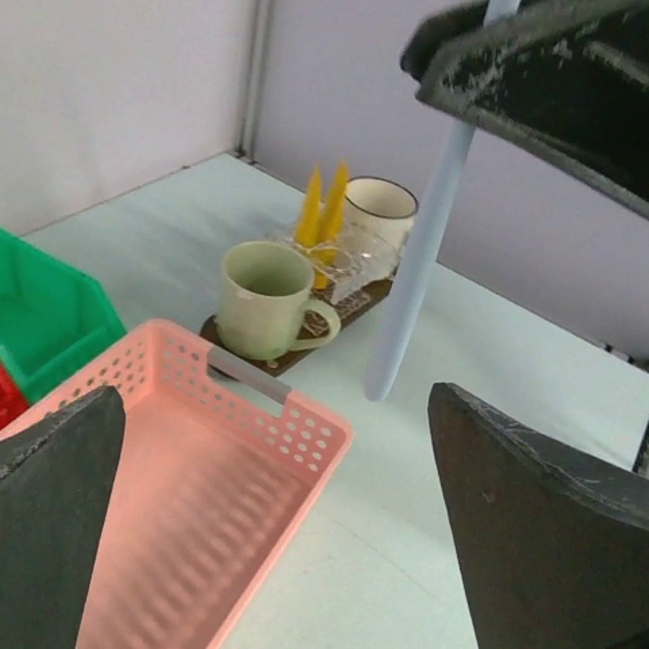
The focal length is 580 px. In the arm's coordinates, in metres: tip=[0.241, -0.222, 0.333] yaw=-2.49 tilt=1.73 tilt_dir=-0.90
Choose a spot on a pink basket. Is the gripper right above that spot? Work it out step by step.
Pink basket: at (226, 469)
Where the gripper would land: below the image
Offset right in the image ~ -0.002 m
Offset up in the image ~ 0.202 m
Image right, in the arm's axes = (cos(yaw), sin(yaw)) = (cos(-2.49), sin(-2.49)) = (-0.795, -0.606)
Image up, in the arm's axes = (-sin(yaw), cos(yaw)) = (0.606, -0.795)
Move = offset right * image right + offset up * image up = -0.002 * (-0.795, -0.606) + 0.202 * (0.606, -0.795) = (0.124, -0.159) m
Goal = tip + move = (0.241, -0.222) + (0.124, -0.159) = (0.365, -0.381) m
Distance to move = sqrt(0.124**2 + (-0.159)**2) = 0.202 m
Lined up (within 0.02 m)? 0.202 >= 0.02, so no
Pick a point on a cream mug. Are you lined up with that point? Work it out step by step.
Cream mug: at (265, 271)
Where the gripper would land: below the image
Offset right in the image ~ 0.020 m
Offset up in the image ~ 0.382 m
Image right, in the arm's axes = (cos(yaw), sin(yaw)) = (cos(-2.49), sin(-2.49)) = (-0.795, -0.606)
Image up, in the arm's axes = (-sin(yaw), cos(yaw)) = (0.606, -0.795)
Move = offset right * image right + offset up * image up = 0.020 * (-0.795, -0.606) + 0.382 * (0.606, -0.795) = (0.216, -0.316) m
Goal = tip + move = (0.241, -0.222) + (0.216, -0.316) = (0.457, -0.538) m
Distance to move = sqrt(0.216**2 + (-0.316)**2) = 0.383 m
Lined up (within 0.02 m)? 0.383 >= 0.02, so no
